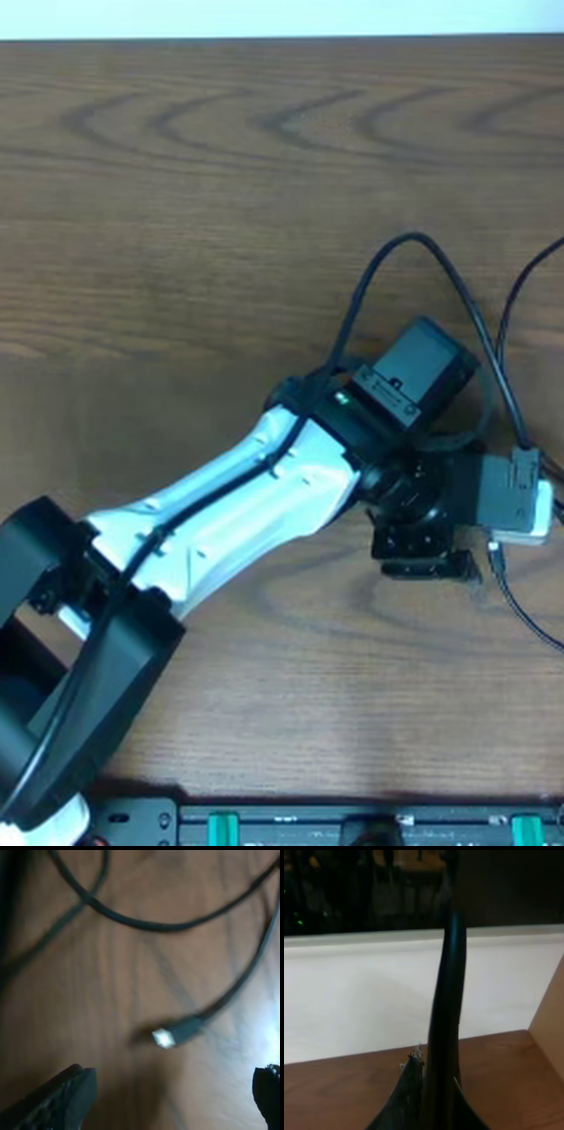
the plug at pixel 173,1035 observed depth (inches):
6
